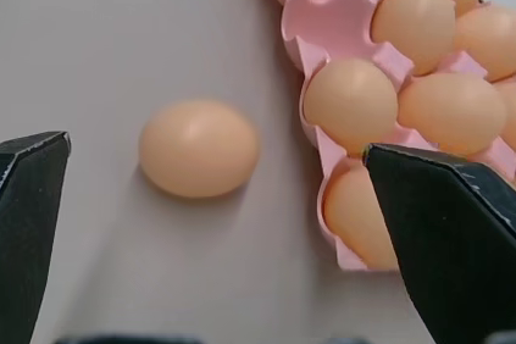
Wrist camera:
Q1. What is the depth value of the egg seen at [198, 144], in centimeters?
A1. The distance between the lens and the egg seen at [198, 144] is 17.8 centimeters.

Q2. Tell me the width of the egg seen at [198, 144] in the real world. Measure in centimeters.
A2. The estimated width of the egg seen at [198, 144] is 4.7 centimeters.

